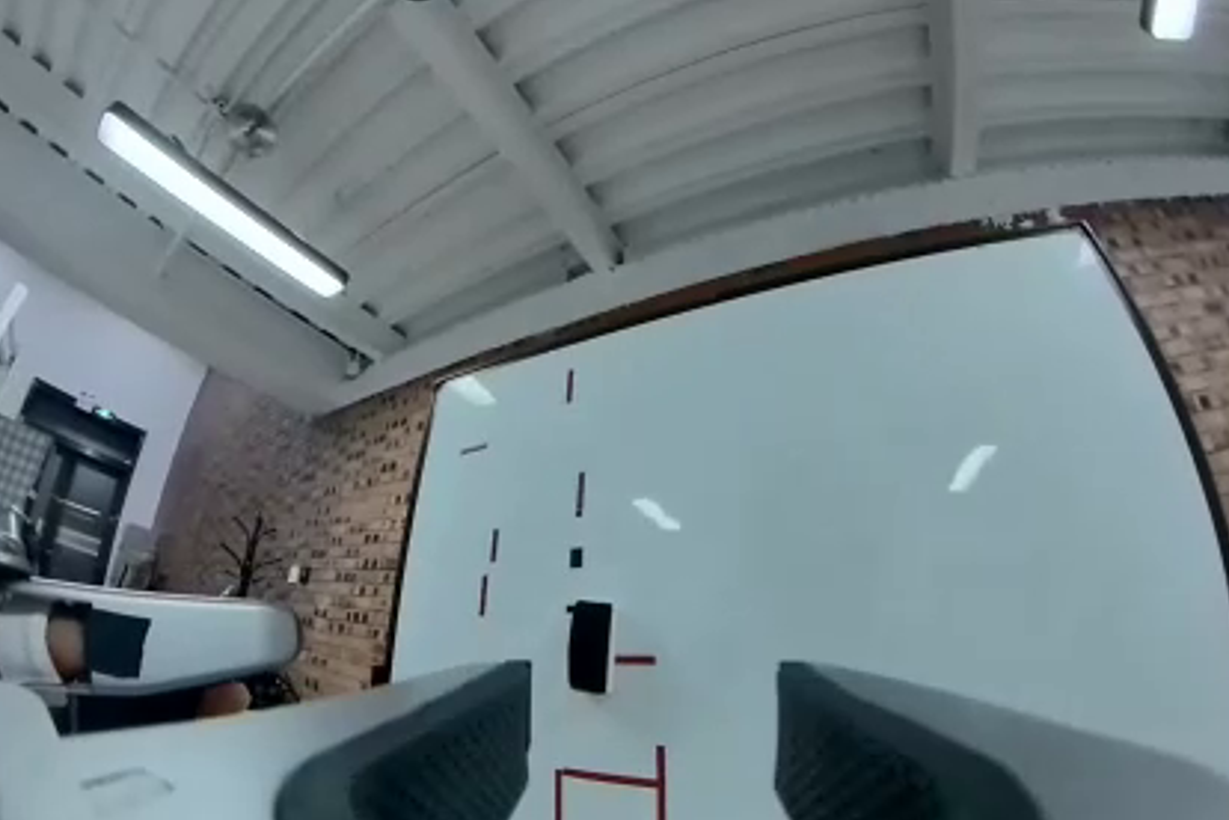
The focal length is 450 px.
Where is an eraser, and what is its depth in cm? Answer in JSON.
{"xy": [589, 646], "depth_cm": 52.0}
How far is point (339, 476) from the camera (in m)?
2.230
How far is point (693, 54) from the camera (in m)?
1.258
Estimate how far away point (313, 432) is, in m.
2.588
